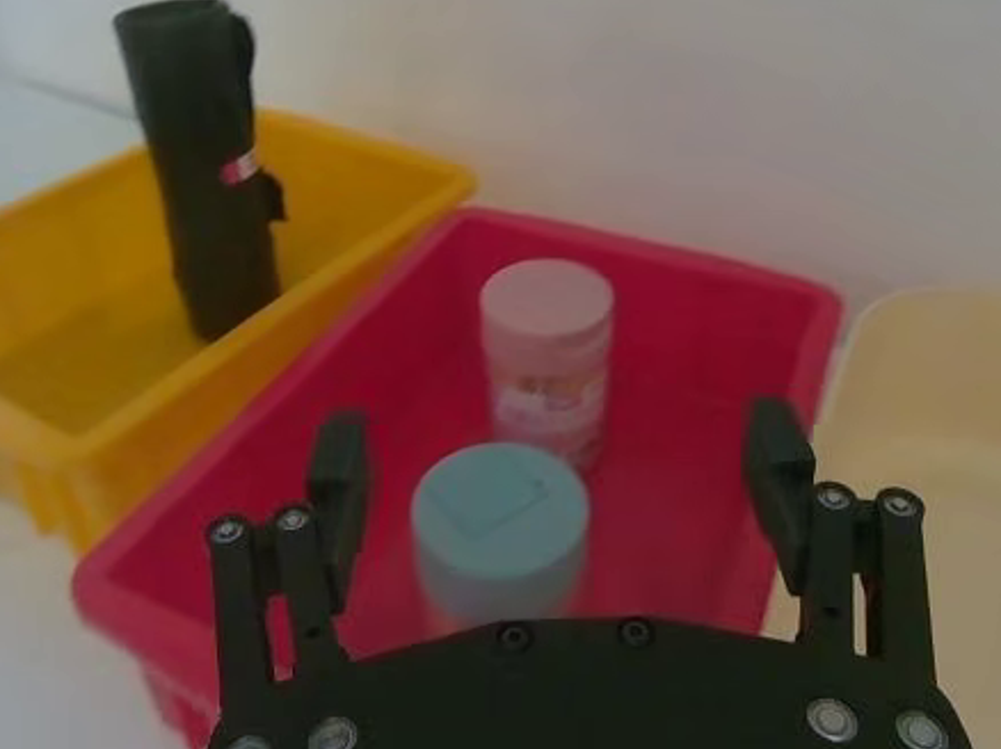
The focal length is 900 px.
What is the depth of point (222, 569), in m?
0.142
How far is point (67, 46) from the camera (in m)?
0.681
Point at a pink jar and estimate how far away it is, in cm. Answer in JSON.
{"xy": [545, 309], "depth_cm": 32.9}
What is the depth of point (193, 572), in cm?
28.0
